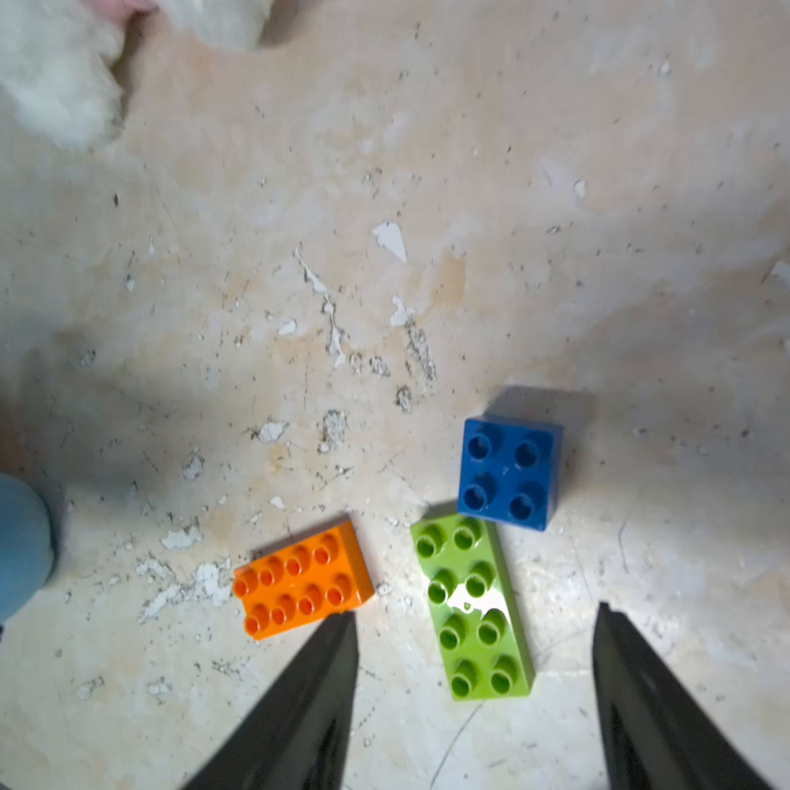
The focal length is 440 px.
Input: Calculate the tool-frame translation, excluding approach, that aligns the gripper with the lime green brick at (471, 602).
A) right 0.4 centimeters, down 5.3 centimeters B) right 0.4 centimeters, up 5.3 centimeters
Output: A
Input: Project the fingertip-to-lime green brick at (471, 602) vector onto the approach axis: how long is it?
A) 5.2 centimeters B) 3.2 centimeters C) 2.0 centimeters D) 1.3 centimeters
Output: A
